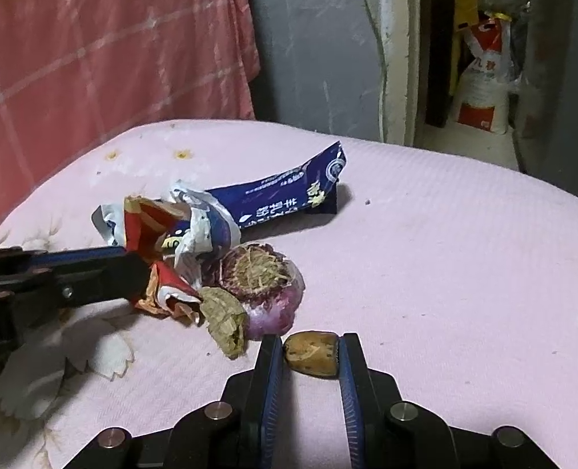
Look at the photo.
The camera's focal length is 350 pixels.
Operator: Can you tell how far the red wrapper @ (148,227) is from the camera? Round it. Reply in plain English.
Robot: It's roughly 14 cm from the lens.
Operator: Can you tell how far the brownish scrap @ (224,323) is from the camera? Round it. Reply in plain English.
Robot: It's roughly 13 cm from the lens.
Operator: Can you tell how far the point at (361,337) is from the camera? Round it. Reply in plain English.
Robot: It's roughly 13 cm from the lens.
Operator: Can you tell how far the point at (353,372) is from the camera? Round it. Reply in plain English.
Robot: It's roughly 9 cm from the lens.
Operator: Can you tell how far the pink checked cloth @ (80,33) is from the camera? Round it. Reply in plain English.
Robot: It's roughly 27 cm from the lens.
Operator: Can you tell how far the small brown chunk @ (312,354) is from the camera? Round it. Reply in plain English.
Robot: It's roughly 11 cm from the lens.
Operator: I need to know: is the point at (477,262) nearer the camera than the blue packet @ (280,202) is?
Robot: Yes.
